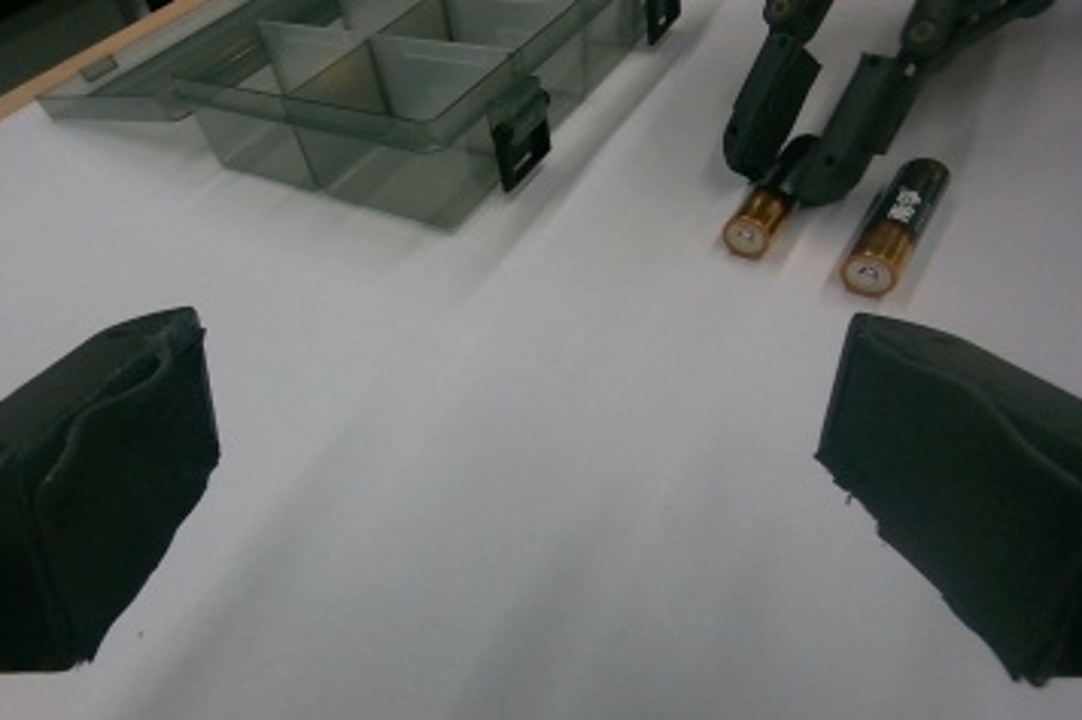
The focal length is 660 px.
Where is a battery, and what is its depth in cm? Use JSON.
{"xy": [898, 217], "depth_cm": 18.1}
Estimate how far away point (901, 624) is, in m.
0.124
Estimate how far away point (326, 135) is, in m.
0.226
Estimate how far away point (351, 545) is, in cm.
15.4
